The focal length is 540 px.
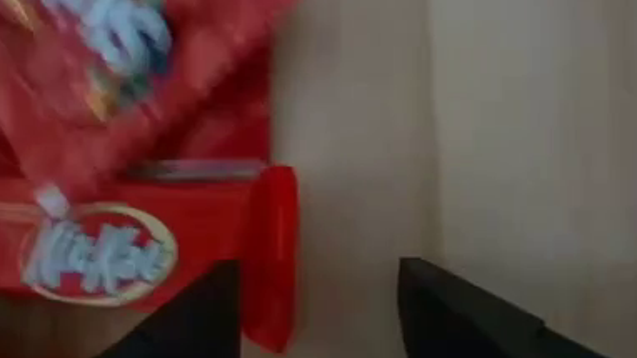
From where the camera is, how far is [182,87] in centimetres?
10.8

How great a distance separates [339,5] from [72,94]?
0.06m

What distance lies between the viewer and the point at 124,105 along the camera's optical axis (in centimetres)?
10.8

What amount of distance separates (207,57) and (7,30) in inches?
1.81

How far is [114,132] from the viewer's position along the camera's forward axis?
108mm

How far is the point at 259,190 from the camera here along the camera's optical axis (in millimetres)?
107

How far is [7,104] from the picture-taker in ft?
0.37

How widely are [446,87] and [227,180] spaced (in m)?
0.05

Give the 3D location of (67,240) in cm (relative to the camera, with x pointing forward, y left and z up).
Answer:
(11.1, 5.4, -1.3)

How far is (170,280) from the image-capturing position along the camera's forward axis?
0.11 meters

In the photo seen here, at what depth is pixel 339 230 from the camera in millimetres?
115

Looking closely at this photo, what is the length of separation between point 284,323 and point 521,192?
5.4cm

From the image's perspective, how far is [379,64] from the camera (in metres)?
0.12

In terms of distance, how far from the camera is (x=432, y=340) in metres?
0.09

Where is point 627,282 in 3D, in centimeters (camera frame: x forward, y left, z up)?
(10.6, -5.7, -1.9)

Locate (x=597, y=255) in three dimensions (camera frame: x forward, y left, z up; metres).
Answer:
(0.107, -0.053, -0.015)

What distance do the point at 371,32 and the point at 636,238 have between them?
0.213 ft

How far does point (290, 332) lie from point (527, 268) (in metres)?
0.05
